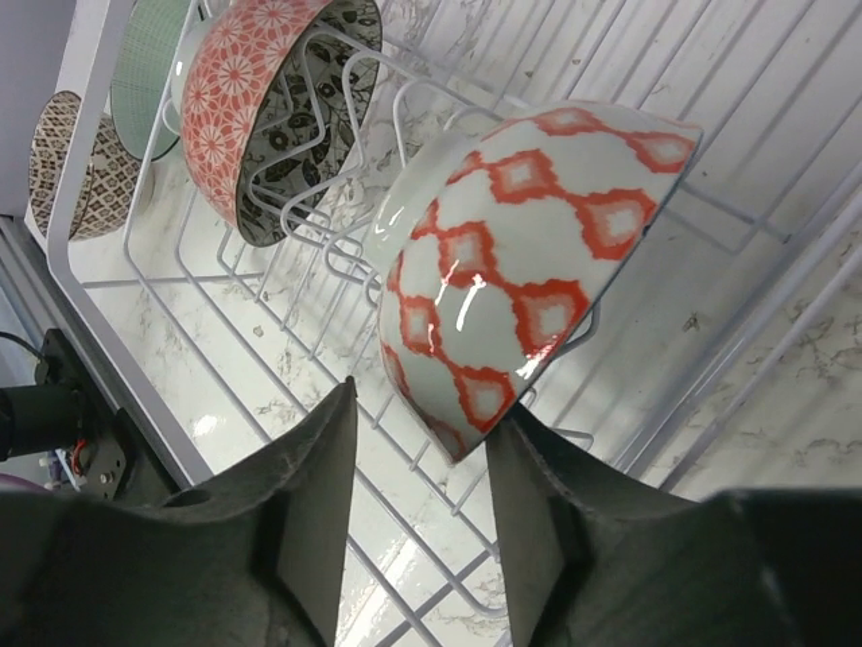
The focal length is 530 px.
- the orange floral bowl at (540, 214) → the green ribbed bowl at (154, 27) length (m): 0.368
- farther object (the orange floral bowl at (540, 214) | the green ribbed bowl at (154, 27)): green ribbed bowl
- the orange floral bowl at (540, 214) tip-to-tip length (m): 0.085
